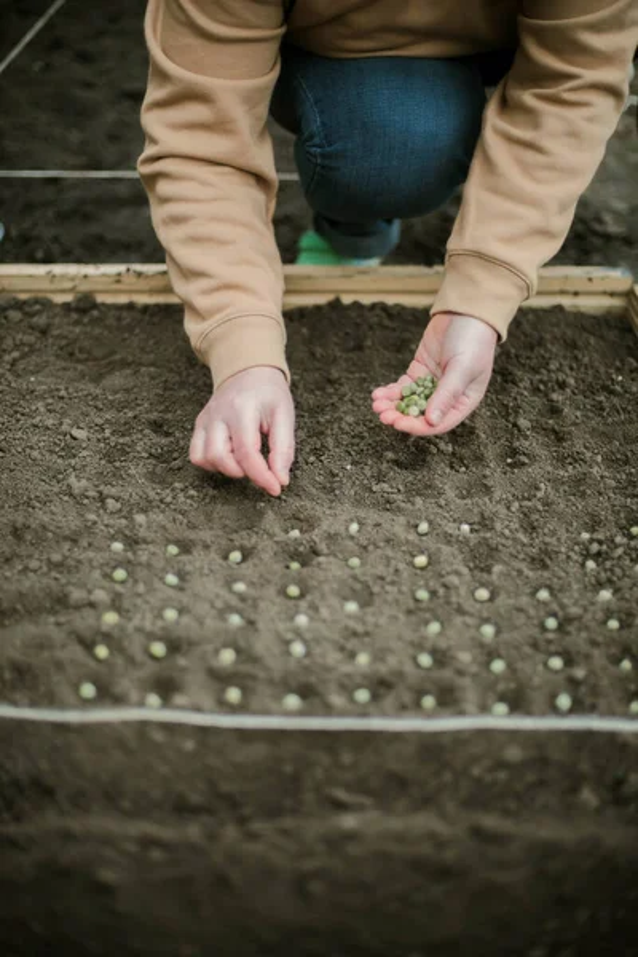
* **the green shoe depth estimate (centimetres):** 153
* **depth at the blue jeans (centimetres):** 130
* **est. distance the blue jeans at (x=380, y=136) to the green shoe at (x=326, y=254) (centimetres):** 25
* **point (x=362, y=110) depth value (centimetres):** 129
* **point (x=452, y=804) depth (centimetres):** 97
